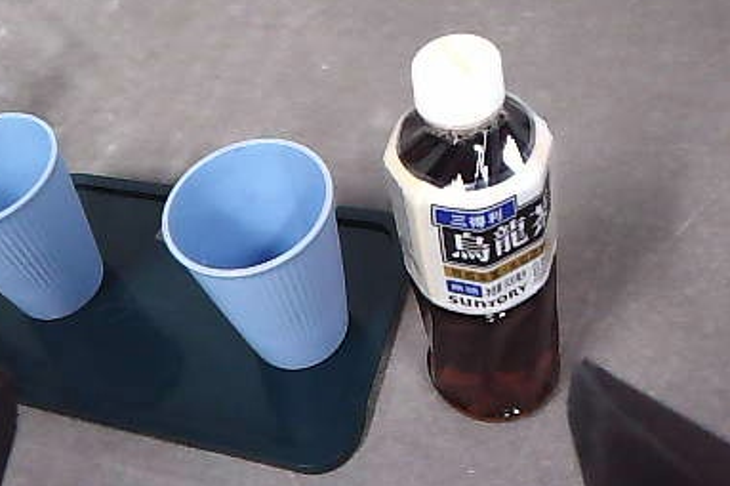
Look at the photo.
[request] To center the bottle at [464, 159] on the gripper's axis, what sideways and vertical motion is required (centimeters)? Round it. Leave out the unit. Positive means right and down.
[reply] [6, 3]
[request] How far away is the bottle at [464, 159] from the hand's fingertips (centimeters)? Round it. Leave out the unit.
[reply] 19
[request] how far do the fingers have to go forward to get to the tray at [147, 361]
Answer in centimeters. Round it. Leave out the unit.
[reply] 31
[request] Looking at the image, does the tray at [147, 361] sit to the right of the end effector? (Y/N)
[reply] N
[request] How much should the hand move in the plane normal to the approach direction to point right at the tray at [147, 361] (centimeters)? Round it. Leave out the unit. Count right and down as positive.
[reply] [-8, 19]
